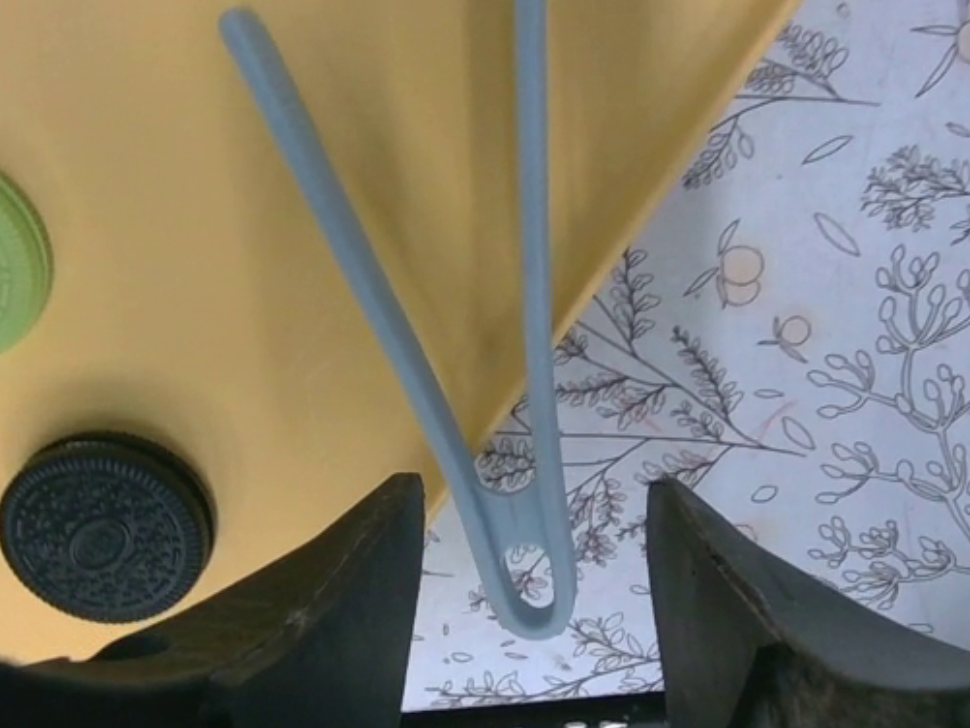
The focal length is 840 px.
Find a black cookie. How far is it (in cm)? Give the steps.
Position in the image: (105, 521)
Edges: (21, 469), (192, 583)
Size in the image = sqrt((192 - 21)^2 + (583 - 469)^2) = 206 px
Actual size ≈ 4.5 cm
Depth = focal length * actual size / size in the image = 840 * 4.5 / 206 = 18.3 cm
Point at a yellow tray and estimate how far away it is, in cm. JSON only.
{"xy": [8, 37], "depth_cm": 16.3}
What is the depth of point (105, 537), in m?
0.19
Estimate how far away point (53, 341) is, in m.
0.18
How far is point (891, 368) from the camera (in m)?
0.20
